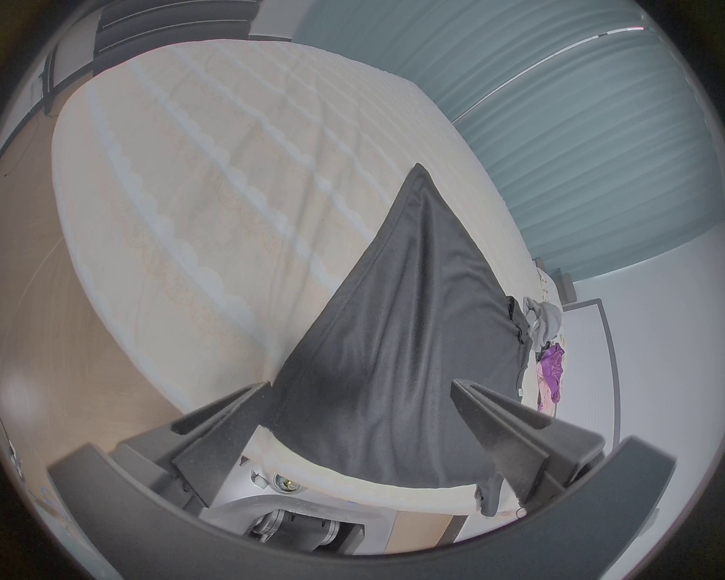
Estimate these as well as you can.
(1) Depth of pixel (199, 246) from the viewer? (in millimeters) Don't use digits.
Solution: one hundred seventeen millimetres
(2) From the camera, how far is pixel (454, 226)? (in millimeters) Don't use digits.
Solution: three hundred forty-three millimetres
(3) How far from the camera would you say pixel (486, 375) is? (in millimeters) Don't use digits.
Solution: two hundred ninety-five millimetres
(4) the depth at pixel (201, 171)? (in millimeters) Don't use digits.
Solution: one hundred twenty-three millimetres
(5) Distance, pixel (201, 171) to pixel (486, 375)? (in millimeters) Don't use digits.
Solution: four hundred seventy-three millimetres
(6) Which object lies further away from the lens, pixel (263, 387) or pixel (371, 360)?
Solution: pixel (371, 360)
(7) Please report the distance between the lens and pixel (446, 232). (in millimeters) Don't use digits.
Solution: three hundred fourteen millimetres
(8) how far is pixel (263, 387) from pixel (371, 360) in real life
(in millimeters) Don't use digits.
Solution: one hundred five millimetres
